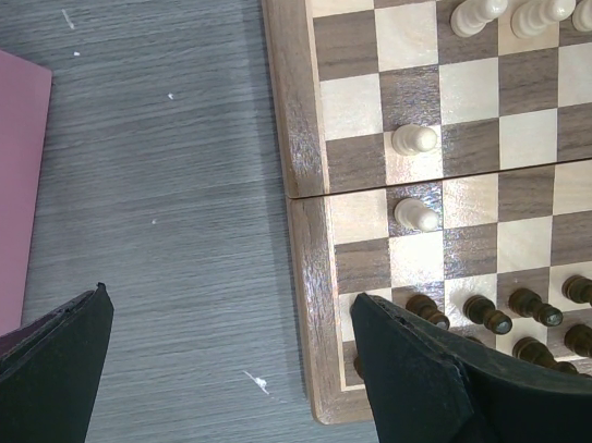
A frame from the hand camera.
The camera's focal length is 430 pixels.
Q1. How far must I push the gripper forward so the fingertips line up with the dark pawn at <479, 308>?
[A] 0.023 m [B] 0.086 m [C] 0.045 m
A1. [C]

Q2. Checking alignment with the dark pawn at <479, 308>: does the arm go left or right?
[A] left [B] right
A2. [B]

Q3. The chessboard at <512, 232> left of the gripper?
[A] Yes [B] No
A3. [B]

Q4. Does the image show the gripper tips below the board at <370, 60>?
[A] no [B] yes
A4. [B]

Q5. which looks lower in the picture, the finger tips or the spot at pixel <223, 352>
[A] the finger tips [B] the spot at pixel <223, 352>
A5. [B]

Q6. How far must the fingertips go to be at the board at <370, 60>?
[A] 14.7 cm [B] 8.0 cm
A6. [A]

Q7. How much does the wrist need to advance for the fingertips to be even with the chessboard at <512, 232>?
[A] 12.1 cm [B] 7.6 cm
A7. [B]

